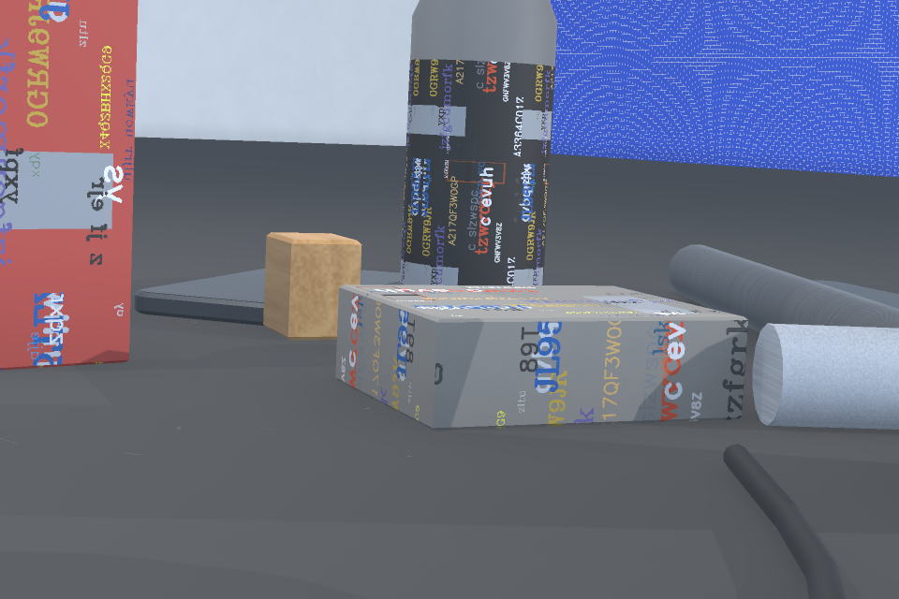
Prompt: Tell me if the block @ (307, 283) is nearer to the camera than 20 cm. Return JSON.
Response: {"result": false}

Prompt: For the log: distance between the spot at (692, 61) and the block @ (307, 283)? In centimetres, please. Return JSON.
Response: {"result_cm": 350.2}

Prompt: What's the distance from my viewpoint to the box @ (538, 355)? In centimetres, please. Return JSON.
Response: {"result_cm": 38.9}

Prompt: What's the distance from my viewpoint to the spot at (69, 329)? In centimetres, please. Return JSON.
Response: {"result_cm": 44.8}

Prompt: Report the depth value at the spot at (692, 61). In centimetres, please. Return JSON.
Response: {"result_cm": 390.9}

